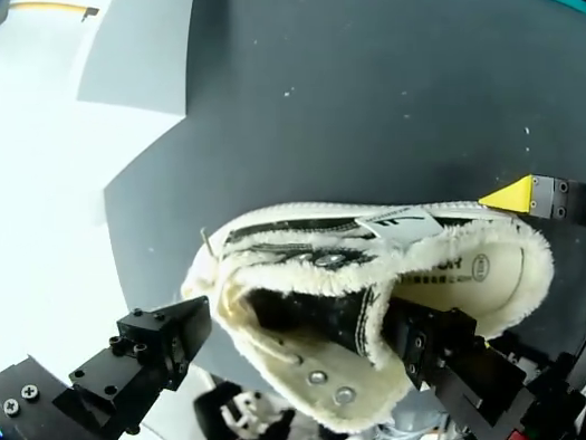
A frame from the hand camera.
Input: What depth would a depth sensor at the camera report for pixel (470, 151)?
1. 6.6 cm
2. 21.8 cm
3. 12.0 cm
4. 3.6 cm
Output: 3
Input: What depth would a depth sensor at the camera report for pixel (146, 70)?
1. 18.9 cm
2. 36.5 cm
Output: 1
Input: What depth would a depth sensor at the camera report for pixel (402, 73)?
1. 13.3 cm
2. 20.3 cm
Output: 1
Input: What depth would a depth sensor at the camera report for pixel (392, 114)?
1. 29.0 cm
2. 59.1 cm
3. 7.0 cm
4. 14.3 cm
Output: 4
